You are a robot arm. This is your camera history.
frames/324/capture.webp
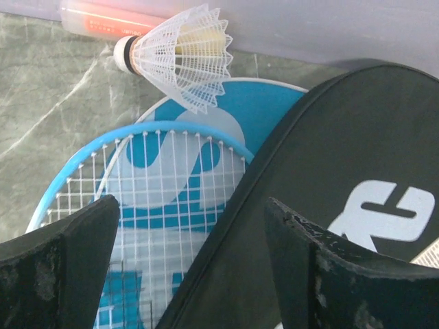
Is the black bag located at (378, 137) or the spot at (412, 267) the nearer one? spot at (412, 267)
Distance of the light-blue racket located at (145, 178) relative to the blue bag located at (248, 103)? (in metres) 0.092
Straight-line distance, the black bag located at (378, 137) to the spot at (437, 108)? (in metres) 0.059
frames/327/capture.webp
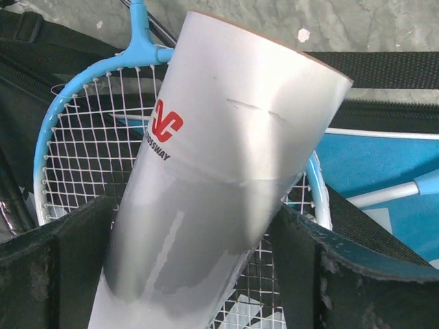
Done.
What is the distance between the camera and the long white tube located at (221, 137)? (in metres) 0.092
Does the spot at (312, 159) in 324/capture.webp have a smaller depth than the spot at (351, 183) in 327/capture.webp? nope
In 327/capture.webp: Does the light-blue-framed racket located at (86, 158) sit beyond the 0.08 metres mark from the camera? yep
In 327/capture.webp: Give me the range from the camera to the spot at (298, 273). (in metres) 0.097
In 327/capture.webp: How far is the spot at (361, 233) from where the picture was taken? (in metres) 0.154
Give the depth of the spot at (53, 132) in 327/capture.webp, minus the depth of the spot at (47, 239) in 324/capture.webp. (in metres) 0.107
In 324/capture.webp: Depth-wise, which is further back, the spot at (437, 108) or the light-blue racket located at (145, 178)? spot at (437, 108)
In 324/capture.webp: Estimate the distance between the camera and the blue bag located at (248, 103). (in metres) 0.219
